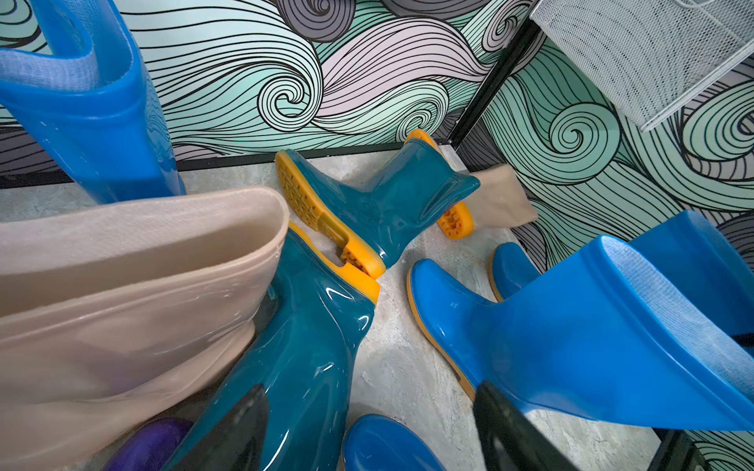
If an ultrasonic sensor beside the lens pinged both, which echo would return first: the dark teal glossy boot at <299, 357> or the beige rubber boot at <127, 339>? the beige rubber boot
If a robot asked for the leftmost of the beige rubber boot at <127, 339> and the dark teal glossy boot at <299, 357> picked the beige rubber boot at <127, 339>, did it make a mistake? no
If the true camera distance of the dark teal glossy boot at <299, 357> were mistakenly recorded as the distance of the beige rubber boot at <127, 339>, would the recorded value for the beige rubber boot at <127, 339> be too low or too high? too high
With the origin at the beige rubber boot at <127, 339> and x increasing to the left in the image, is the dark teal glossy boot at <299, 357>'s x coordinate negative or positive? negative
